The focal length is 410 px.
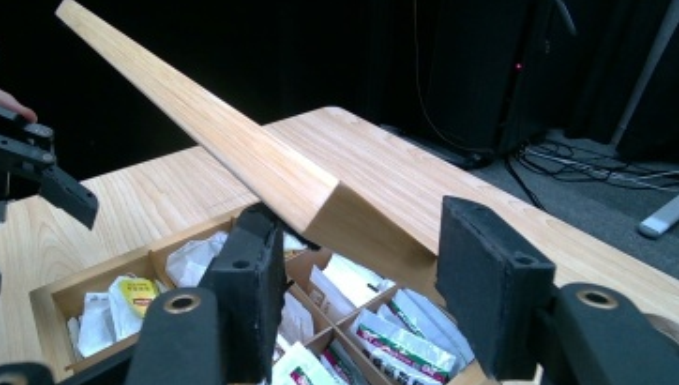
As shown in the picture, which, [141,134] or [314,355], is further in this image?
[141,134]

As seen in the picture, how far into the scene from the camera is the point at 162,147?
43.70 inches

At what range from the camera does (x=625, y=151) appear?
1.965 metres

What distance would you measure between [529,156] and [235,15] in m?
1.477

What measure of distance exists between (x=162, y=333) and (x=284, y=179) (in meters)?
0.037

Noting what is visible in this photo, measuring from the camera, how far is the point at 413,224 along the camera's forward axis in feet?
1.504

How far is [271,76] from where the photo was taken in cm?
130.2

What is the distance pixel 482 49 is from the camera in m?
1.555

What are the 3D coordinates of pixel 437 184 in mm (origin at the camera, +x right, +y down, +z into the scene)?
(125, -9, 525)

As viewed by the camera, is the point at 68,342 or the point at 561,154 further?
the point at 561,154

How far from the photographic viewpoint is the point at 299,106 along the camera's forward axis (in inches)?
57.05

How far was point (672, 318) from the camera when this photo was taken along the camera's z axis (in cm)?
36.1

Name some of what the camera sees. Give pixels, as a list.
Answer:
- lid (212, 123)

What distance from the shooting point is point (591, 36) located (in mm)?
1830

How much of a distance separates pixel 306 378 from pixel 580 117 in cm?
226.0

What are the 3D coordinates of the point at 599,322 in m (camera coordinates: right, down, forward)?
(0.039, 0.019, 0.062)

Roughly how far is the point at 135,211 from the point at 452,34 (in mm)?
1450

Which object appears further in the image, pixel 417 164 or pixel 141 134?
pixel 141 134
